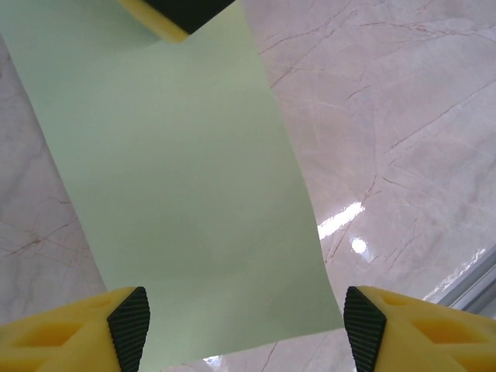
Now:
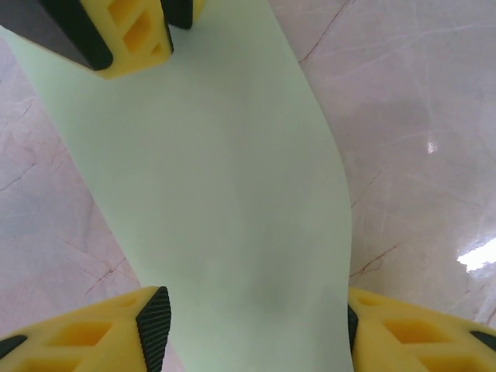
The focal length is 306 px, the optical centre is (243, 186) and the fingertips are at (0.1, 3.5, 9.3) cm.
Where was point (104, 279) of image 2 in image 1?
[22, 251]
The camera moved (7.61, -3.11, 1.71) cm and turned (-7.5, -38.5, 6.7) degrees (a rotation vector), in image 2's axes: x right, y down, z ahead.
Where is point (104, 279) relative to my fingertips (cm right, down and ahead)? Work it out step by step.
In image 1: (22, 251)
Lens distortion: small
Without the rotation = (22, 251) rotated by (7.5, 38.5, -6.7) degrees = (263, 210)
Disparity in x = 263 − 104 = 159 px
Pixels from centre = 263 − 243 = 20 px
Depth = (focal length × move right − pixels from centre × move ahead) / disparity = (306 × 7.61 − 20 × 1.71) / 159 = (2328.66 − 34.2) / 159 = 2294.46 / 159 = 14.4 cm
Right of the camera = (x − centre x) × depth / focal length = (104 − 243) × 14.4 / 306 = -6.5 cm
Down from the camera = (y − centre y) × depth / focal length = (279 − 186) × 14.4 / 306 = 4.4 cm
From the fingertips = (right, down, depth) − fingertips = (-6.5, 4.4, 14.4) − (0.1, 3.5, 9.3) = (-6.6, 0.9, 5.1) cm
Between the fingers? no
